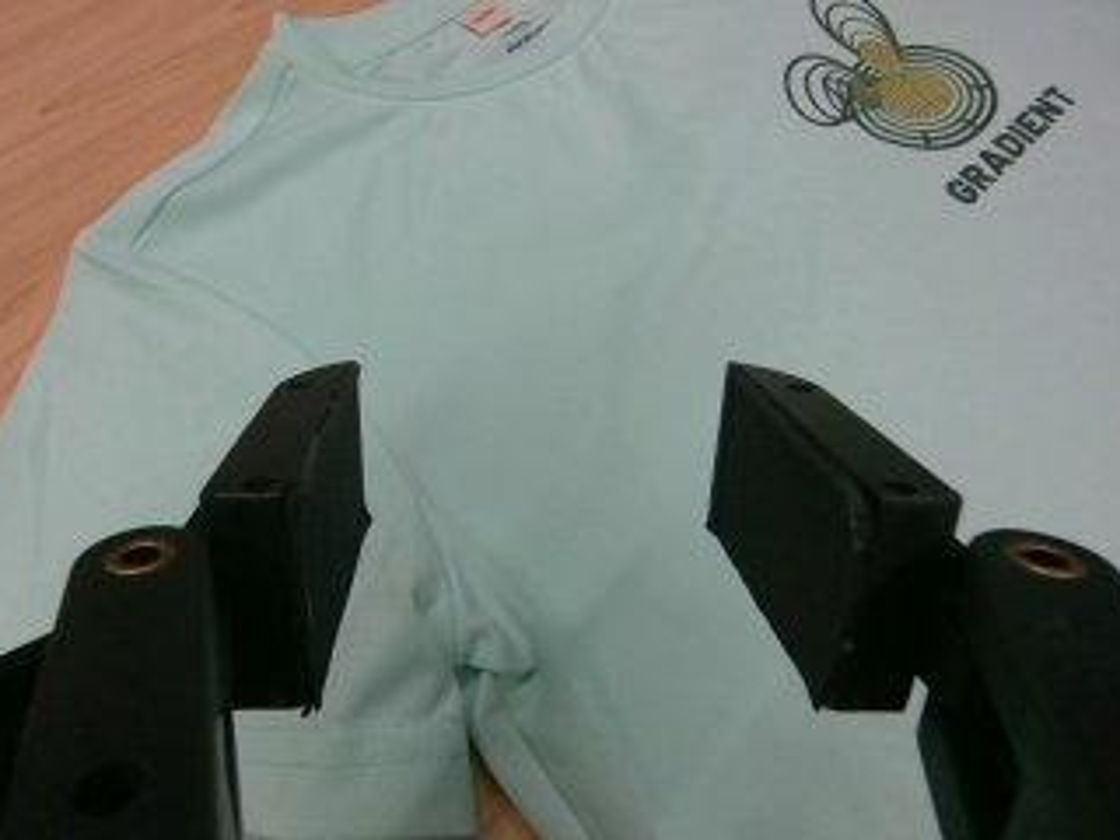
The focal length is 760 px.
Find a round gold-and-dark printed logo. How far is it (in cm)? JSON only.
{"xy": [908, 92], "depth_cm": 24.0}
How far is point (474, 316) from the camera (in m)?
0.20
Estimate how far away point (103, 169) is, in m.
0.23
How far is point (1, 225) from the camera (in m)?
0.22
